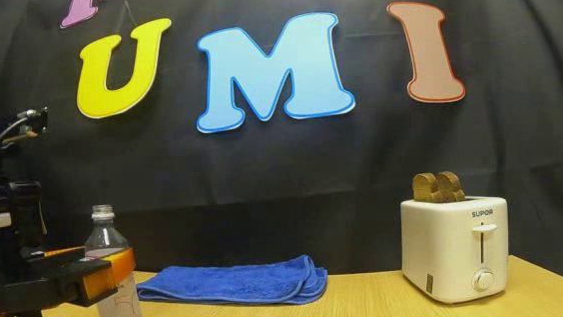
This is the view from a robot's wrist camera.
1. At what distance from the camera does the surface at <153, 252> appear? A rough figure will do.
688mm
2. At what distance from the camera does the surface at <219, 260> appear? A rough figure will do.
668mm
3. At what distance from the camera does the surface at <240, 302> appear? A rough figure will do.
483mm
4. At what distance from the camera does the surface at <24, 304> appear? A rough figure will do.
151mm
